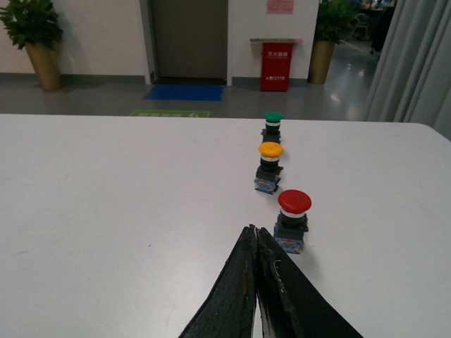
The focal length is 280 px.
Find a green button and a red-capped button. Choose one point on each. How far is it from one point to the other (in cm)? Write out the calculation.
Green button: pixel (273, 116), depth ≈ 54.6 cm
Red-capped button: pixel (293, 201), depth ≈ 31.9 cm
Difference across the image ≈ 14.2 cm
Depth difference = 54.6 - 31.9 = 22.7 cm
Total distance = √(difference across the image² + depth difference²) = √(14.2² + 22.7²) = 26.8 cm
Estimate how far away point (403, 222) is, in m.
0.41
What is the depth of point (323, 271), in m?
0.33
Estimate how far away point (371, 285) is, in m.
0.32
